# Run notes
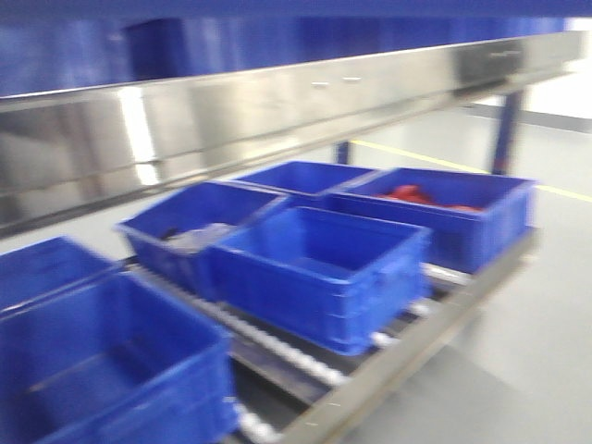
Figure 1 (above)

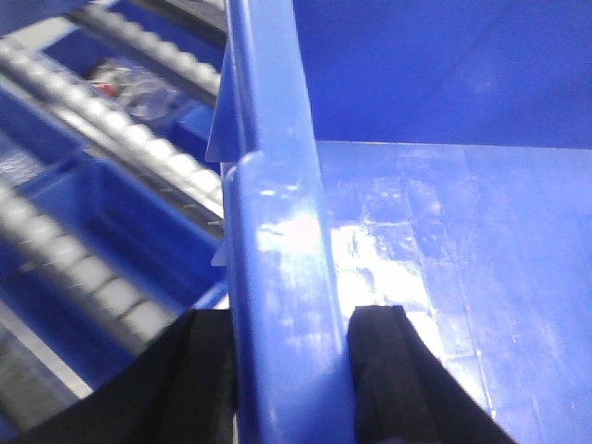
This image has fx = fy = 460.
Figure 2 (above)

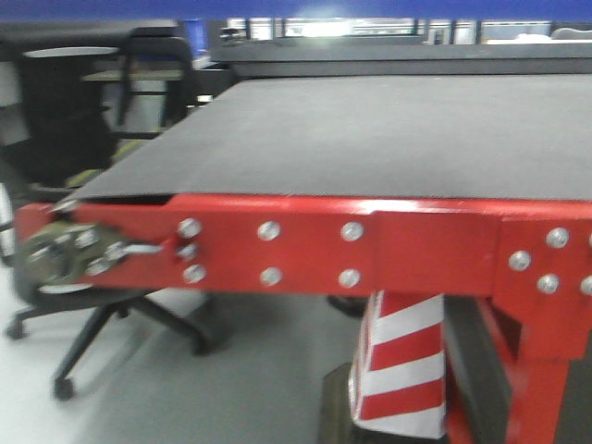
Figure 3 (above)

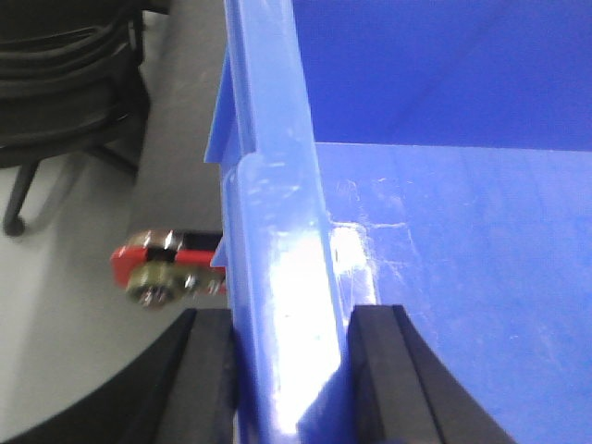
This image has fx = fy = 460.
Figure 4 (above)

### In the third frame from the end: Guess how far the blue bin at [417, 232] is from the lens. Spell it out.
twelve inches

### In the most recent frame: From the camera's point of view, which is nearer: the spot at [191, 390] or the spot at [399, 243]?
the spot at [191, 390]

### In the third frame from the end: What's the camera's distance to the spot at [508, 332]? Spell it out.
eleven inches

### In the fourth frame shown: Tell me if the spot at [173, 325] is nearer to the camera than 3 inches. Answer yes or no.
no

